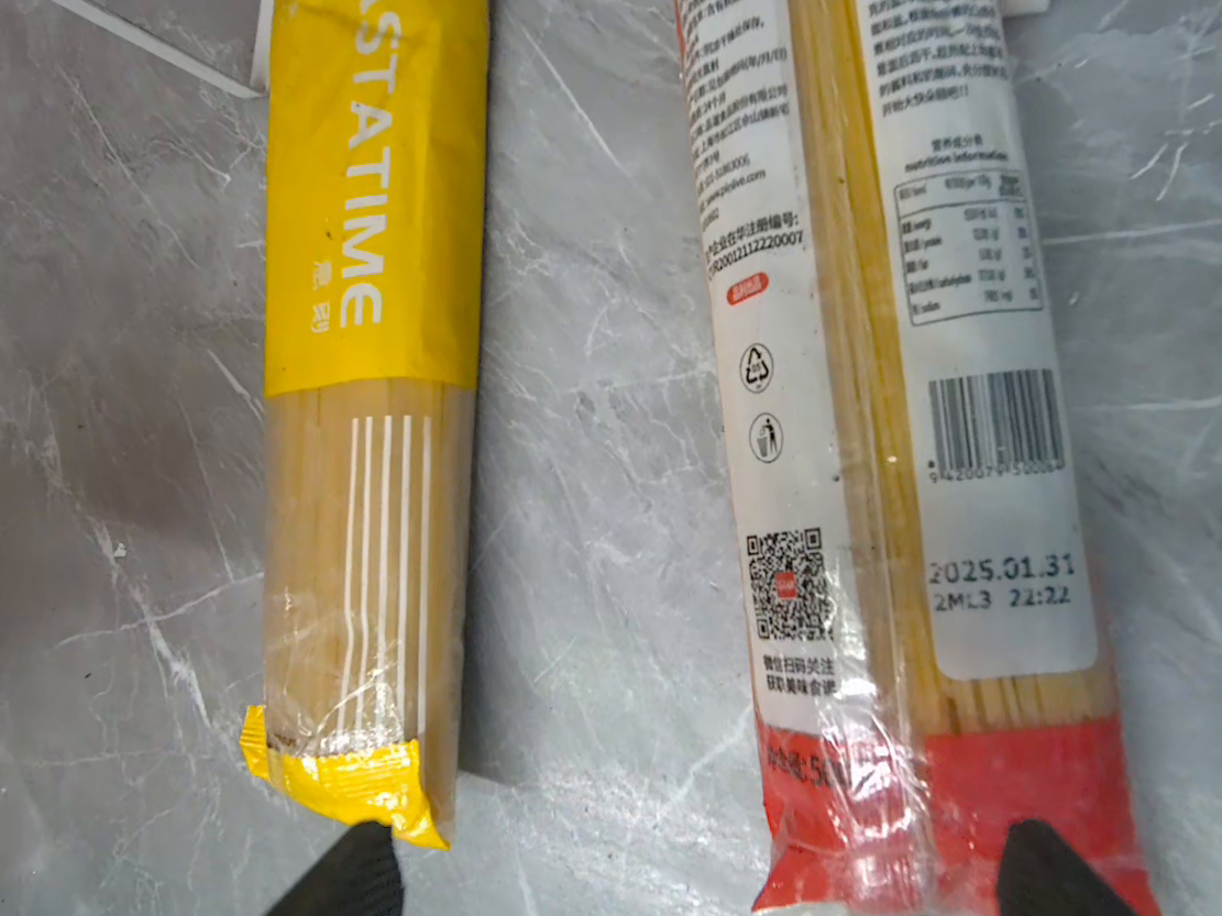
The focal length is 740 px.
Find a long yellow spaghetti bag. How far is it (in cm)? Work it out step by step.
Position in the image: (928, 647)
Edges: (720, 378), (1055, 345)
Size in the image = sqrt((1055 - 720)**2 + (378 - 345)**2) = 337 px
Physical size ~ 7.5 cm
Distance = focal length * physical size / size in the image = 740 * 7.5 / 337 = 16.5 cm
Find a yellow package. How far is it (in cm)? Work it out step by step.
Position in the image: (378, 10)
Edges: (266, 385), (472, 392)
Size in the image = sqrt((472 - 266)**2 + (392 - 385)**2) = 206 px
Physical size ~ 6.9 cm
Distance = focal length * physical size / size in the image = 740 * 6.9 / 206 = 24.8 cm
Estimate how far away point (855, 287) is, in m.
0.165
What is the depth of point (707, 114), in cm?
18.7
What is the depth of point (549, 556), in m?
0.231
